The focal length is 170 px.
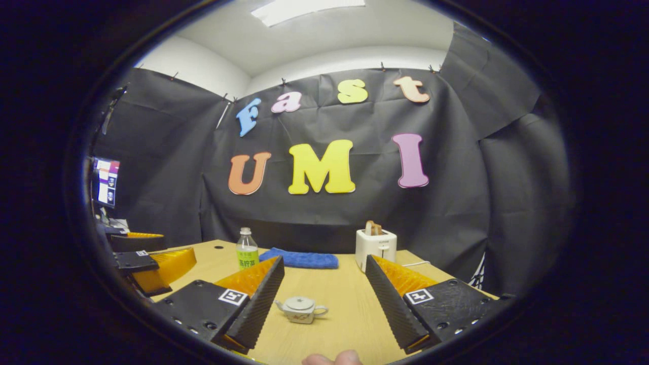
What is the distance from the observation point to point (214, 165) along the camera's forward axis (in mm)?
981

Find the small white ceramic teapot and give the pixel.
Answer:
[300, 309]

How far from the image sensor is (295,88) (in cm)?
104.0

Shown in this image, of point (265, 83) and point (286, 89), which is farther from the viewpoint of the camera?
point (265, 83)

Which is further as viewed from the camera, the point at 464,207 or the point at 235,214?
the point at 235,214

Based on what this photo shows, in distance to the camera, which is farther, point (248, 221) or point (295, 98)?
point (295, 98)

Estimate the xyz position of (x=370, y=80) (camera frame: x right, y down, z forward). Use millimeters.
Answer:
(322, -886, 904)

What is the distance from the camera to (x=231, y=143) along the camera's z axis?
1.029 meters

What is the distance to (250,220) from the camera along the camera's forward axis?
2.780 feet

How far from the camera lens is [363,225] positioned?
73.3cm

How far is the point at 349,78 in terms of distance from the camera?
951mm

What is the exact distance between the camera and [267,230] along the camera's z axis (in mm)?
819

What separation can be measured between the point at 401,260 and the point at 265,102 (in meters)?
1.470

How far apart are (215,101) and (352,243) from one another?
1.698 metres

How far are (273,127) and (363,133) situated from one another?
0.591 metres

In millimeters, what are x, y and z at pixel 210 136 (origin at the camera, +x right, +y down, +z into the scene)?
(-969, -480, 1030)

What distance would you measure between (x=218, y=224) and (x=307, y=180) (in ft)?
2.372

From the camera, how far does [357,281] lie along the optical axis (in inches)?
17.46
